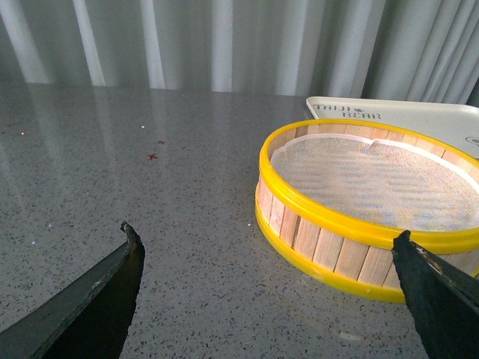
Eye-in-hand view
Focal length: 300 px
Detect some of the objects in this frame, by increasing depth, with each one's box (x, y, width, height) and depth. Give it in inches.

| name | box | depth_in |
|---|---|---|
| yellow rimmed wooden basket | [256, 119, 223, 184] | 8.5 |
| white tray | [306, 96, 173, 62] | 23.2 |

